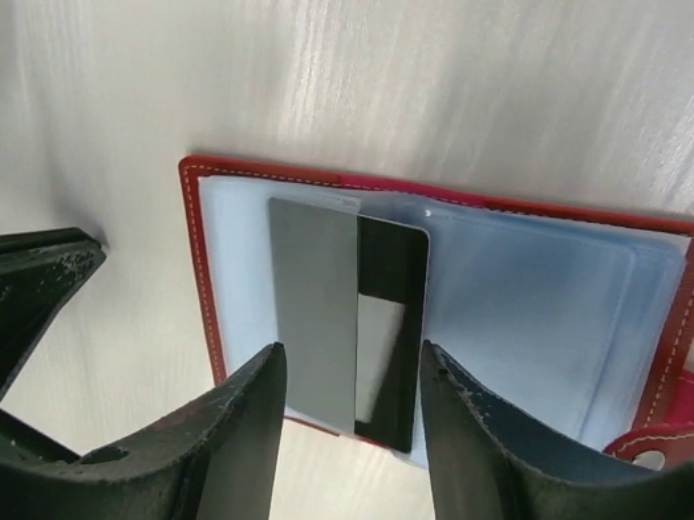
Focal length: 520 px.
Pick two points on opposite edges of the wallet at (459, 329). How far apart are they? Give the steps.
Real size ≈ 15.8 cm
Opposite edges: (200, 295), (685, 359)
Size in the image = sqrt((685 - 200)^2 + (359 - 295)^2) = 489 px
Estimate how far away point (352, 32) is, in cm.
13.6
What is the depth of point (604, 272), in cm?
13.6
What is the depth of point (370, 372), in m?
0.172
